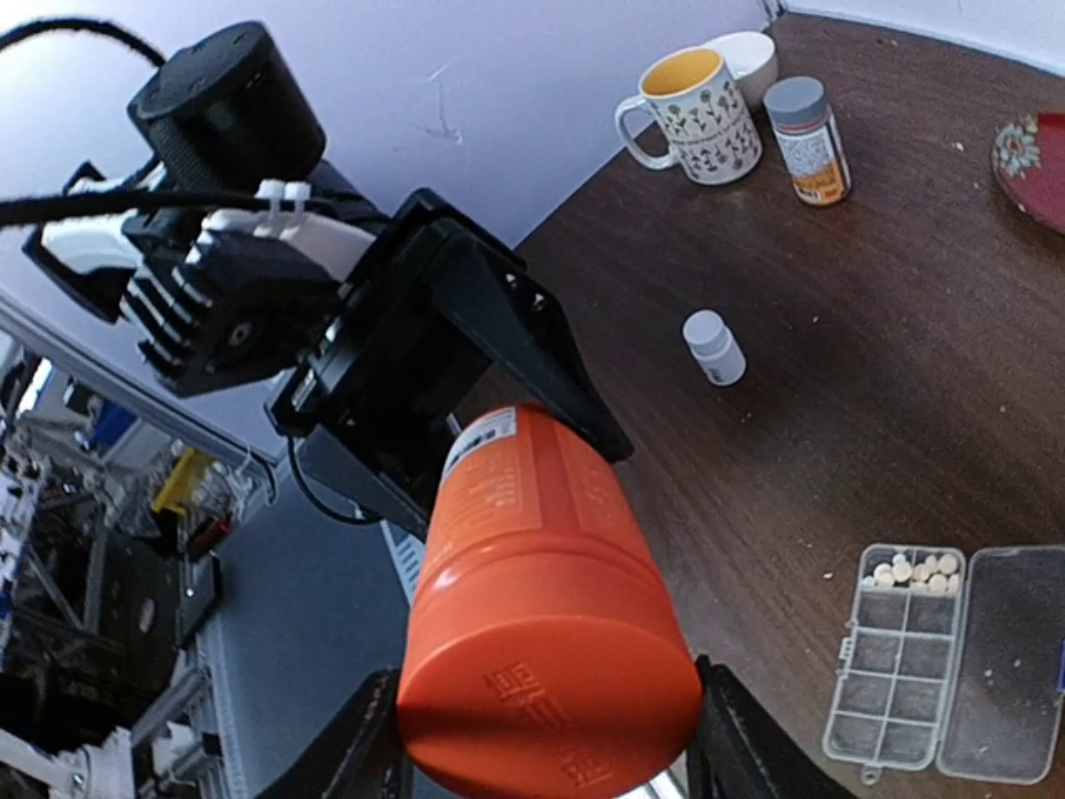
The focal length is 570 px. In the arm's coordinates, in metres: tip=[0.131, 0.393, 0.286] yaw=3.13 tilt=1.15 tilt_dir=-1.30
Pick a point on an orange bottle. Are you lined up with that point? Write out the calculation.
Orange bottle: at (549, 683)
Going straight down, the gripper lands at: (549, 697)
Gap right in the picture ≈ 0.011 m
Gap up in the picture ≈ 0.000 m
Picture right, in the arm's axes = (cos(yaw), sin(yaw)) = (cos(3.13), sin(3.13)) = (-1.000, 0.012)
Picture up, in the arm's axes = (-sin(yaw), cos(yaw)) = (-0.012, -1.000)
Move = gap right × picture right + gap up × picture up = 0.011 × (-1.000, 0.012) + 0.000 × (-0.012, -1.000) = (-0.011, 0.000) m
New position = tip + move = (0.131, 0.393) + (-0.011, 0.000) = (0.120, 0.393) m
Length of the move = √((-0.011)² + 0.000²) = 0.011 m
Lined up (within 0.02 m)? 0.011 < 0.02, so yes
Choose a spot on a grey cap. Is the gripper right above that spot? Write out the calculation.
Grey cap: at (796, 100)
Going straight down, the gripper lands at: (549, 697)
Gap right in the picture ≈ 0.143 m
Gap up in the picture ≈ 0.393 m
Picture right, in the arm's axes = (cos(yaw), sin(yaw)) = (cos(3.13), sin(3.13)) = (-1.000, 0.012)
Picture up, in the arm's axes = (-sin(yaw), cos(yaw)) = (-0.012, -1.000)
Move = gap right × picture right + gap up × picture up = 0.143 × (-1.000, 0.012) + 0.393 × (-0.012, -1.000) = (-0.148, -0.391) m
New position = tip + move = (0.131, 0.393) + (-0.148, -0.391) = (-0.017, 0.002) m
Length of the move = √((-0.148)² + (-0.391)²) = 0.418 m
Lined up (within 0.02 m)? 0.418 ≥ 0.02, so no
